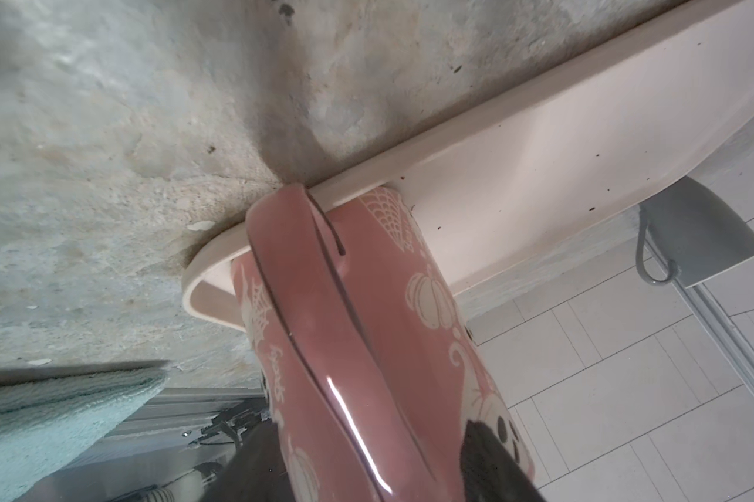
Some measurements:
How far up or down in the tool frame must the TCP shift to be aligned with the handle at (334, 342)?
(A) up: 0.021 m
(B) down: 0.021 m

(A)

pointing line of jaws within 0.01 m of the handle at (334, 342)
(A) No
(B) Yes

(A)

